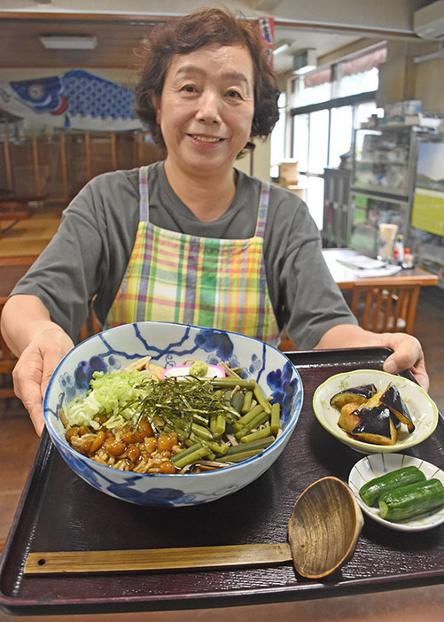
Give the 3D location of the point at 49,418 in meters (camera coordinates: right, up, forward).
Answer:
(-0.27, -0.17, 0.76)

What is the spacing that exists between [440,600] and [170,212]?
1218 millimetres

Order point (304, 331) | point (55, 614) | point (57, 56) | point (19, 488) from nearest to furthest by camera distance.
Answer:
point (55, 614) → point (304, 331) → point (19, 488) → point (57, 56)

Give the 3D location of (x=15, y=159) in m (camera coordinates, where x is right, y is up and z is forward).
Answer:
(-1.50, 1.09, 3.46)

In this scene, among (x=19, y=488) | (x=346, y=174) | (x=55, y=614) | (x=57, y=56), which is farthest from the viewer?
(x=346, y=174)

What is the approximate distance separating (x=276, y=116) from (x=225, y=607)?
4.96 feet

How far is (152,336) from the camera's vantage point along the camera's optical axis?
3.65 ft

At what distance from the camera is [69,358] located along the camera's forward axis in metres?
0.93

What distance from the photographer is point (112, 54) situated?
11.5 ft

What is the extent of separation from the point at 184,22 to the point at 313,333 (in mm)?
951

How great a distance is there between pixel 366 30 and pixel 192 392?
4.99 meters

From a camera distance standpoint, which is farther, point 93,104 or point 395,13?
point 395,13

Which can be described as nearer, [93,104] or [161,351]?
[161,351]

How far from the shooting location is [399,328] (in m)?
3.39

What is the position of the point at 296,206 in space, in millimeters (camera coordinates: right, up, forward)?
(239, 334, 1531)

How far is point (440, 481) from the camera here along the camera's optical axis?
76 centimetres

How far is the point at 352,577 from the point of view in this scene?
0.63 metres

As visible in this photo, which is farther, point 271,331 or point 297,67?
point 297,67

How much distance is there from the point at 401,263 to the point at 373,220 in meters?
2.95

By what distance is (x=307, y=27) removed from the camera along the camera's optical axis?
4430 mm

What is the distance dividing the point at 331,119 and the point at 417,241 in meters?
4.10

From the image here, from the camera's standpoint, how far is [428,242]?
5328mm

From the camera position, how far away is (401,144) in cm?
558
